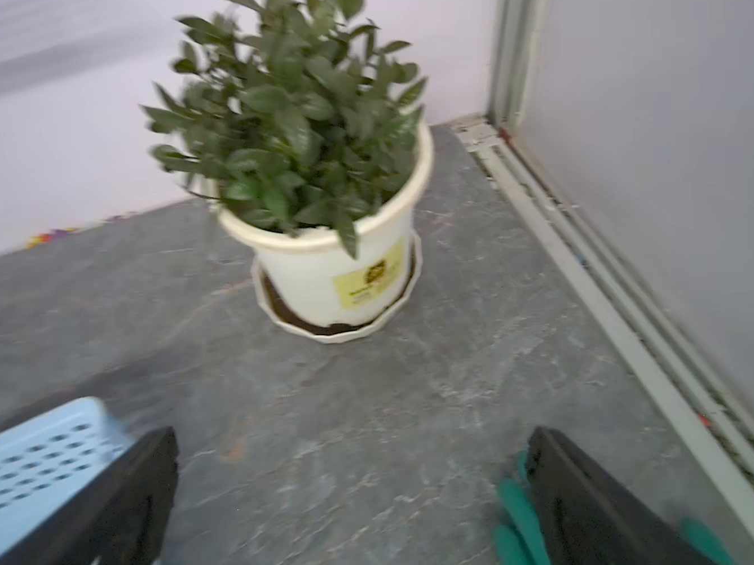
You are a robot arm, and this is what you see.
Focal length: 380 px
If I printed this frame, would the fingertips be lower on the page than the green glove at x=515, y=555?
No.
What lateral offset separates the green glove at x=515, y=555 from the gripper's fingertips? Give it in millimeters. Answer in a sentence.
The side-to-side move that centers the gripper on the green glove at x=515, y=555 is 100 millimeters to the right.
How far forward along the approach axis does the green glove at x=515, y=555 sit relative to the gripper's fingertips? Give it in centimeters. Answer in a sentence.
The approach depth from the fingertips to the green glove at x=515, y=555 is about 6.3 centimeters.
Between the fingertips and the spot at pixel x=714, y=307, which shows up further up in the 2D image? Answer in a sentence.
In the 2D image, the spot at pixel x=714, y=307 appears further up.
